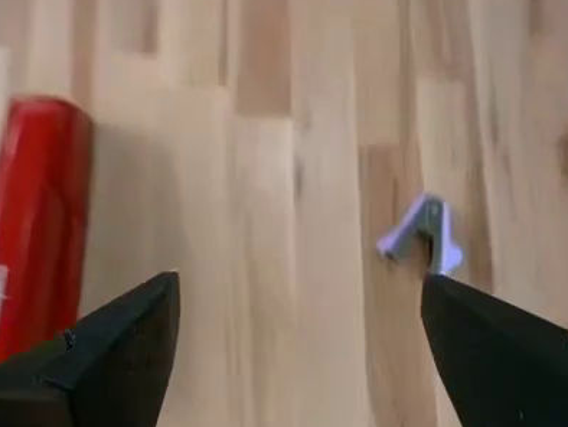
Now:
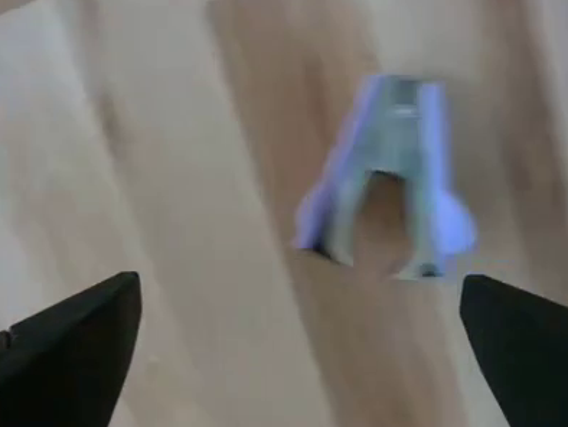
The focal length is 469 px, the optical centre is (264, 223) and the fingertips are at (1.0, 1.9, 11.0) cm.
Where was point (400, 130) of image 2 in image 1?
[432, 217]
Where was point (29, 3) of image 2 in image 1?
[281, 118]
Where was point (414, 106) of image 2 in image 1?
[439, 210]
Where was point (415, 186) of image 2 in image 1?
[437, 239]
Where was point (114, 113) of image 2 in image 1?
[302, 176]
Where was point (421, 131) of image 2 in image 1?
[441, 220]
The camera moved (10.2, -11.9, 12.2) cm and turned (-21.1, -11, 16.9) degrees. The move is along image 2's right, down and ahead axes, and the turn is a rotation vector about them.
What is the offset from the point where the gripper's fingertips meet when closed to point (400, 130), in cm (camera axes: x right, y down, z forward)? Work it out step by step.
Match in image 1: (432, 217)
Lens distortion: small
Corrected for the turn = (432, 217) rotated by (21.1, 11, -16.9) degrees = (527, -50)
Parallax in y = -50 - 130 = -180 px
Pixels from centre = -50 - 223 = -273 px
Depth = (focal length * move down - pixels from centre * move ahead) / parallax = (469 * (-11.9) - (-273) * 12.2) / (-180) = (-5581.1 - (-3330.6)) / (-180) = -2250.5 / (-180) = 12.5 cm
Right of the camera = (x - centre x) * depth / focal length = (400 - 264) * 12.5 / 469 = 3.6 cm
Down from the camera = (y - centre y) * depth / focal length = (130 - 223) * 12.5 / 469 = -2.5 cm
Offset = (right, down, depth) - fingertips = (3.6, -2.5, 12.5) - (1.0, 1.9, 11.0) = (2.6, -4.4, 1.5) cm
Is that point where the fingertips would close? no
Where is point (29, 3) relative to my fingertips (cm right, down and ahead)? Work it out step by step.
Match in image 1: (281, 118)
Lens distortion: small
Corrected for the turn = (281, 118) rotated by (21.1, 11, -16.9) degrees = (317, -108)
Parallax in x = 317 - 29 = 288 px
Pixels from centre = 317 - 264 = 53 px
Depth = (focal length * move right - pixels from centre * move ahead) / parallax = (469 * 10.2 - 53 * 12.2) / 288 = (4783.8 - 646.6) / 288 = 4137.2 / 288 = 14.4 cm
Right of the camera ≈ -7.4 cm
Down from the camera ≈ -6.8 cm
Offset = (right, down, depth) - fingertips = (-7.4, -6.8, 14.4) - (1.0, 1.9, 11.0) = (-8.4, -8.7, 3.4) cm
Is that point where the fingertips would close? no
